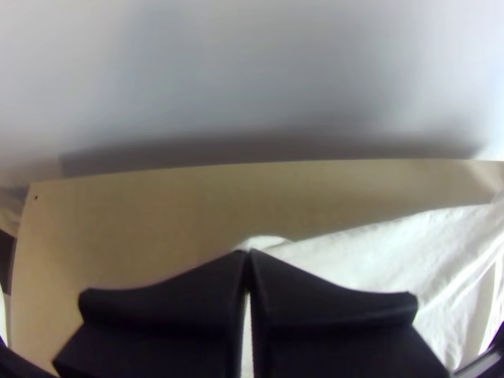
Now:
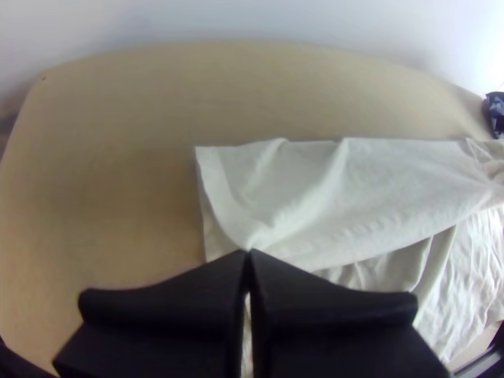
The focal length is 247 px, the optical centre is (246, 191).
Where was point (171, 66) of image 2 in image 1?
[179, 216]
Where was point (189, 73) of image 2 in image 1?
[203, 232]
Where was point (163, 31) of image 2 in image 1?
[171, 124]
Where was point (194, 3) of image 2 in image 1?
[205, 92]
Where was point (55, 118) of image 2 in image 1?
[56, 272]
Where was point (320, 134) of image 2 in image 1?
hidden
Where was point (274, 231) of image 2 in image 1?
out of view
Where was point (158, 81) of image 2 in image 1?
[165, 245]
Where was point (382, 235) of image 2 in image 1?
out of view
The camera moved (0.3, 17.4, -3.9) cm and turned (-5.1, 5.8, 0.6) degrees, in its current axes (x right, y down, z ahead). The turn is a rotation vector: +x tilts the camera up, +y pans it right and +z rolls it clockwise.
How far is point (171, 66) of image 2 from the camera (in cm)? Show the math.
Same point in image 1: (179, 216)
Lens distortion: too large to triangulate
Depth by eye ≈ 29.1 cm
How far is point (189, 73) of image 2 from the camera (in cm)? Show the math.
Same point in image 1: (203, 232)
Lens distortion: too large to triangulate
Depth by eye ≈ 28.7 cm
